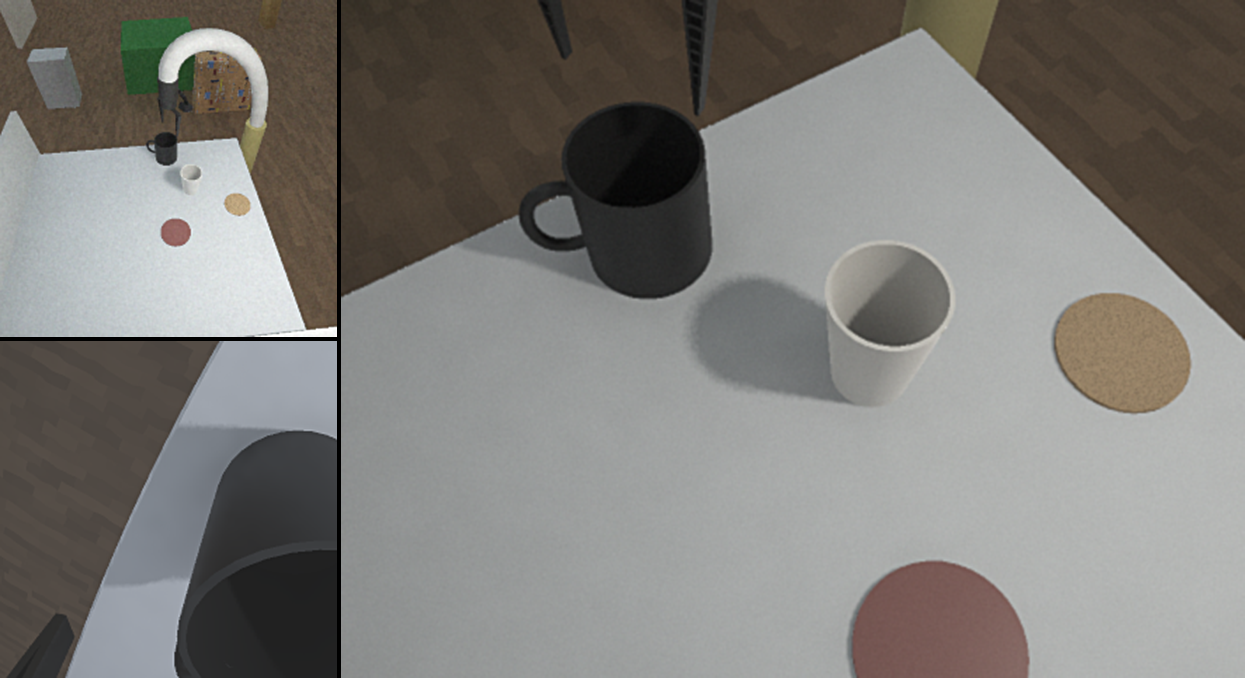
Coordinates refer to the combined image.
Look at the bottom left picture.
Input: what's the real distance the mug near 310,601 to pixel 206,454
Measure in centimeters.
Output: Looks like 9.7 cm.
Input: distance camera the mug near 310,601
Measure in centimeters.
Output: Around 19.2 cm.
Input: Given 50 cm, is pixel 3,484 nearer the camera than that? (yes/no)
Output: No.
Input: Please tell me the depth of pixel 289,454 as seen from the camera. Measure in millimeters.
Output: It's about 152 mm away.
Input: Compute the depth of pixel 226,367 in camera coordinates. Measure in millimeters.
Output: Its depth is about 175 mm.
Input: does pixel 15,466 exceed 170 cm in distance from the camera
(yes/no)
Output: No.
